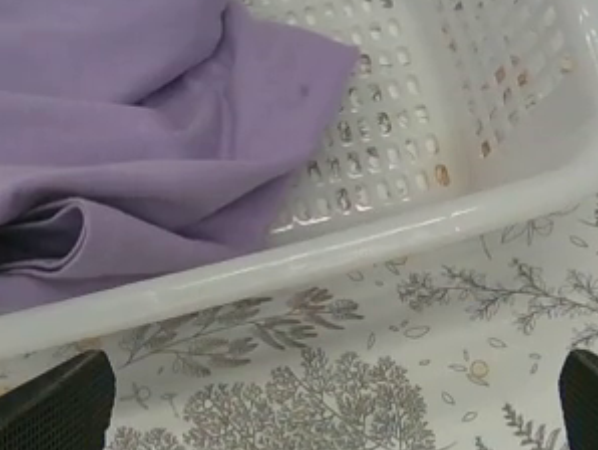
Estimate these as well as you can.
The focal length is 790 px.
<question>Tell me the distance from the camera to the point at (1, 366). Give it in cm. No need to be exact.</question>
<answer>35 cm.</answer>
<question>How far does the camera sit from the point at (322, 179)? Give it in cm. No need to be exact.</question>
<answer>37 cm.</answer>
<question>distance between the point at (295, 59) and the point at (1, 366)? Give it in cm. No need to be exact.</question>
<answer>19 cm.</answer>
